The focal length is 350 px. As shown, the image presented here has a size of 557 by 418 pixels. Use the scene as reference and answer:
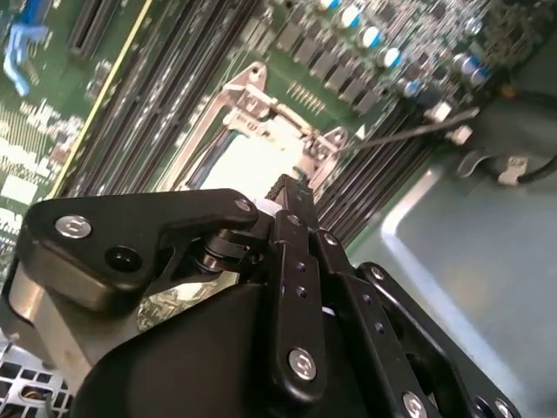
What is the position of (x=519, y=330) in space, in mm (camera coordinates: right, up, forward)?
(98, -50, 139)

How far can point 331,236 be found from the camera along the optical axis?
0.13 m

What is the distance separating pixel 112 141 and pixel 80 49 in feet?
0.14

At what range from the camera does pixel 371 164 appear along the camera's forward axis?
201 millimetres

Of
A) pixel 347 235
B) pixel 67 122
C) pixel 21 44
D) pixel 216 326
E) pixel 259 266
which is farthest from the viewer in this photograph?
pixel 347 235

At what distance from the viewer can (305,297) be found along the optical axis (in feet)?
0.27

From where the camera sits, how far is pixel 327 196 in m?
0.21

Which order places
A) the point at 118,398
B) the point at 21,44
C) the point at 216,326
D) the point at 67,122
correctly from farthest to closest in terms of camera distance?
the point at 67,122 → the point at 21,44 → the point at 216,326 → the point at 118,398

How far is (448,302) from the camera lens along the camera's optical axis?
167 mm

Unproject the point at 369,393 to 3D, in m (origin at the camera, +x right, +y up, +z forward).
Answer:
(0.018, -0.037, 0.069)

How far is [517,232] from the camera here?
0.514 ft

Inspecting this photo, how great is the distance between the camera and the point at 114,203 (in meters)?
0.08

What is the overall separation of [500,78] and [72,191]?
237 millimetres

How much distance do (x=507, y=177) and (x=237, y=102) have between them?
13.8cm

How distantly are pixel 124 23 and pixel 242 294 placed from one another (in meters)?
0.13

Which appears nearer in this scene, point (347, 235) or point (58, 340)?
point (58, 340)

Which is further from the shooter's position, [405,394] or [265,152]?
[265,152]

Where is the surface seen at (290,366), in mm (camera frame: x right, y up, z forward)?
(2, -28, 61)

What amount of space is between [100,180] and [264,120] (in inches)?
3.49

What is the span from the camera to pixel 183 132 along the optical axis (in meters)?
0.17

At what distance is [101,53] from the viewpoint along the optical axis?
149 mm

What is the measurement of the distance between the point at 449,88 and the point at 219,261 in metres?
0.16
